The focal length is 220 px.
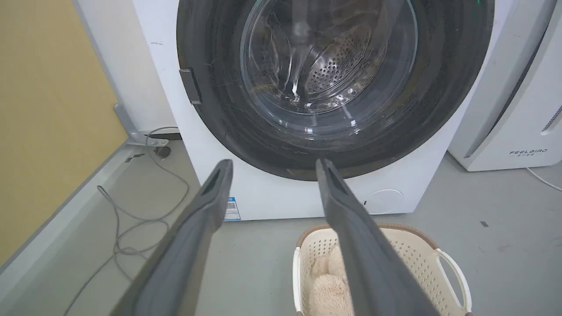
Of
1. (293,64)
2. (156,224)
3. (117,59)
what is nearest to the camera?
(293,64)

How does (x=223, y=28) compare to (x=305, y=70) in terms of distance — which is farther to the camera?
(x=305, y=70)

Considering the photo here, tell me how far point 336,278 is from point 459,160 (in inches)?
28.62

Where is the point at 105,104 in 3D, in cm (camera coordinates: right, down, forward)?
(-73.3, -20.5, 89.0)

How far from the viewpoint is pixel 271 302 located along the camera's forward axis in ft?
1.666

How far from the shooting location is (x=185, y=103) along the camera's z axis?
42.3 cm

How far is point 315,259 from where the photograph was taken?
52.1 centimetres

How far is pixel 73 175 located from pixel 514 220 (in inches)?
58.69

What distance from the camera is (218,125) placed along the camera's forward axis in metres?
0.420

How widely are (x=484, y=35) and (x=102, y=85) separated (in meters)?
1.192

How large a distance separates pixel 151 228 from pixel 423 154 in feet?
2.726

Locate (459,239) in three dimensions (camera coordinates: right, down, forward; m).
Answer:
(0.516, 0.250, 0.591)

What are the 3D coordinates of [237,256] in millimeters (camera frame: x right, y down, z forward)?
(-116, 296, 608)

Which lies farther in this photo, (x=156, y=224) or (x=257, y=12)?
(x=156, y=224)

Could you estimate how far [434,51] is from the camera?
1.110ft

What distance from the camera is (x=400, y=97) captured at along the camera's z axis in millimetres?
408

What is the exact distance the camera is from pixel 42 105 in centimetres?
66.0

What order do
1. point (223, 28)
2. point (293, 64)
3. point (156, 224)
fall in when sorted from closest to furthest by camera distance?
point (223, 28) < point (293, 64) < point (156, 224)

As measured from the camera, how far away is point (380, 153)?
1.465 ft

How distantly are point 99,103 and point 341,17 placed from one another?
3.218 ft

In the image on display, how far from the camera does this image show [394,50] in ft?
1.277

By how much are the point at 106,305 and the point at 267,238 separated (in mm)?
448
